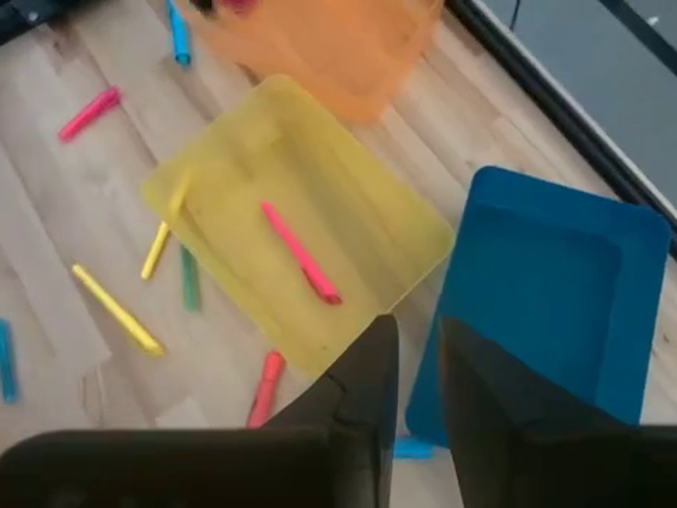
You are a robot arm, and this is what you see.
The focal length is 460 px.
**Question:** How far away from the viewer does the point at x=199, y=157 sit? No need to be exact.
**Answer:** 50 centimetres.

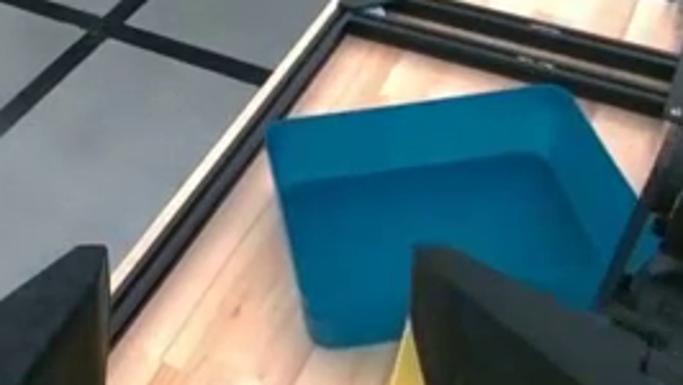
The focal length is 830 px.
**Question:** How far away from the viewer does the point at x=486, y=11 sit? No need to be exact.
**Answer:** 88 centimetres.

